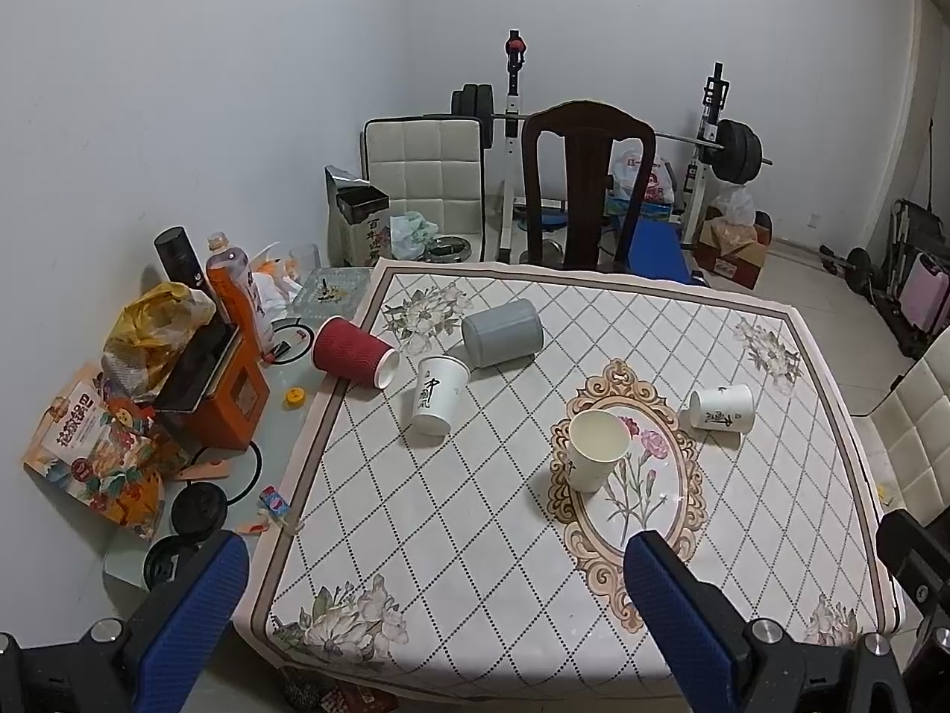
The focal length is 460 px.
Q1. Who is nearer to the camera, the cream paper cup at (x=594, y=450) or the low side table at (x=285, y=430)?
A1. Closer: the cream paper cup

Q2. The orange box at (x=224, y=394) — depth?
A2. Depth: 56.1 cm.

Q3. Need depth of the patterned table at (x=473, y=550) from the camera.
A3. Maybe 50.8 cm.

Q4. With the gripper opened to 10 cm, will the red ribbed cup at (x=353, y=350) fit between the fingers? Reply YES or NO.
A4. YES

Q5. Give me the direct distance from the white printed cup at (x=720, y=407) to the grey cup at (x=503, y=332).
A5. About 33.2 cm.

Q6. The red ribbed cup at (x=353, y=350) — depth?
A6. Estimated at 64.2 cm.

